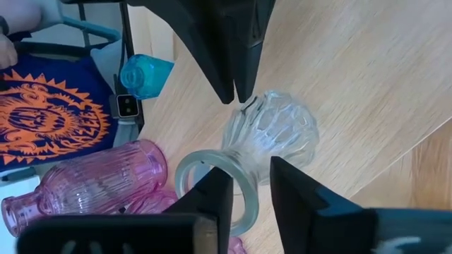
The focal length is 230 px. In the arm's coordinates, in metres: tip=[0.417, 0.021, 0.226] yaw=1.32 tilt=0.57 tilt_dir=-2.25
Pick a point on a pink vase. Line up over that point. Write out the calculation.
Pink vase: at (92, 184)
Spot straight below the gripper: (276, 151)
Gap right in the picture ≈ -0.150 m
Gap up in the picture ≈ -0.042 m
Picture right, in the arm's axes = (cos(yaw), sin(yaw)) = (cos(1.32), sin(1.32)) = (0.248, 0.969)
Picture up, in the arm's axes = (-sin(yaw), cos(yaw)) = (-0.969, 0.248)
Move = gap right · picture right + gap up · picture up = -0.150 · (0.248, 0.969) + (-0.042) · (-0.969, 0.248) = (0.003, -0.156) m
Target = tip + move = (0.417, 0.021) + (0.003, -0.156) = (0.420, -0.135) m
Distance to move = √(0.003² + (-0.156)²) = 0.156 m
Already lined up (within 0.02 m)? 0.156 ≥ 0.02, so no
